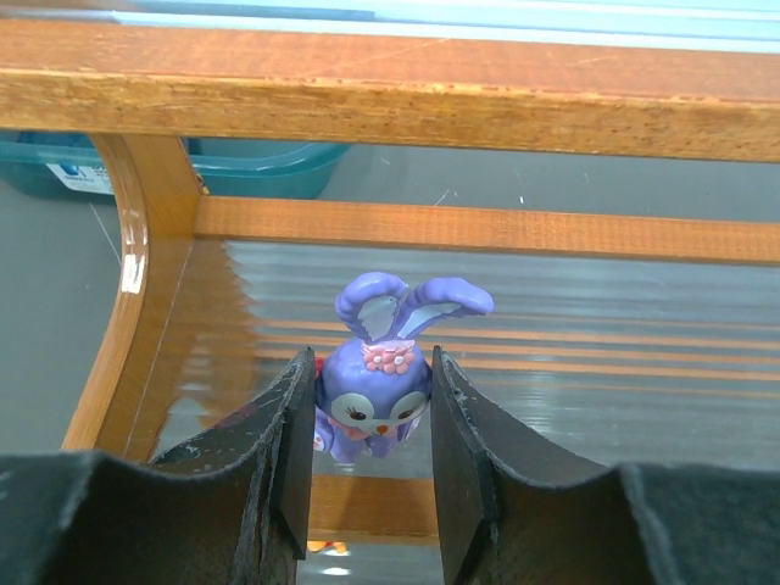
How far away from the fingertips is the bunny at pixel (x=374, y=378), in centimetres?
Around 1.8 centimetres to the bunny at pixel (x=374, y=378).
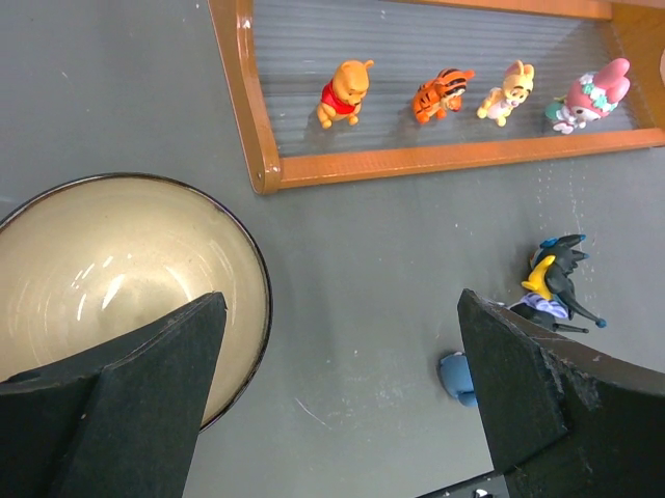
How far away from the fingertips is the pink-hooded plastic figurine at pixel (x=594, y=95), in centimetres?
Around 34.0 centimetres to the pink-hooded plastic figurine at pixel (x=594, y=95).
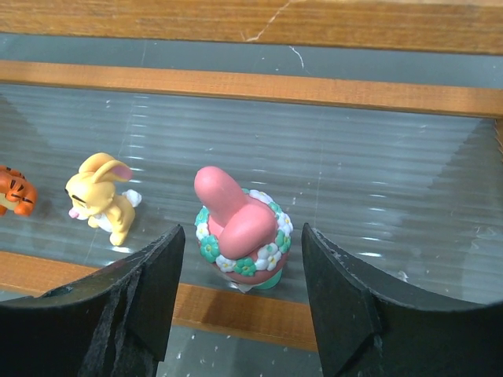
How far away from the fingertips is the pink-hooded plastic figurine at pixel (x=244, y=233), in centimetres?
Around 3.3 centimetres to the pink-hooded plastic figurine at pixel (x=244, y=233).
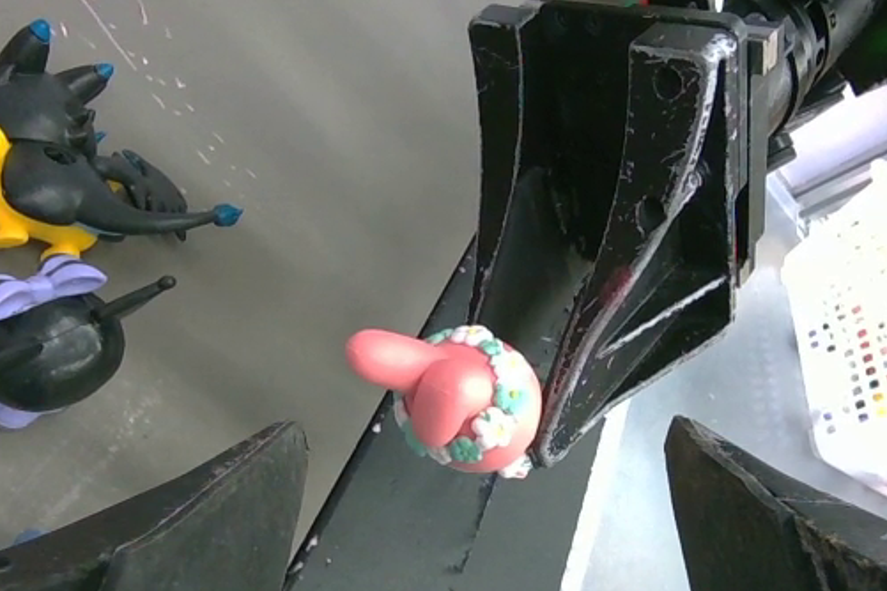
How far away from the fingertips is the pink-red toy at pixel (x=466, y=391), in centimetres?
Around 3.0 centimetres to the pink-red toy at pixel (x=466, y=391).
